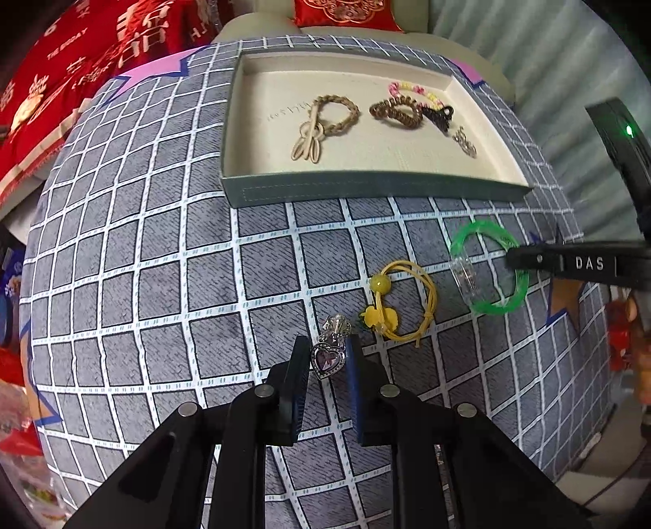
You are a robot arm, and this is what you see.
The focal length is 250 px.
Input: checking depth order, the point at (120, 321) or the point at (426, 138) nearer the camera?
Output: Going with the point at (120, 321).
Input: Can you measure the point at (254, 127) to the point at (431, 281)? (in inches)
Output: Just about 7.5 inches.
Input: So how far is the point at (120, 321) from the point at (478, 329)? (in inches)
Output: About 10.3 inches.
Input: What is the distance between the camera and the point at (329, 274)? (in inches)
Output: That's 6.3 inches.
Input: How far does the point at (426, 138) sit from the point at (505, 330)? (in inches)
Output: About 7.7 inches apart.
Input: What's the z-distance of the point at (254, 127) from the camera? (in inches)
Output: Looks like 7.2 inches.
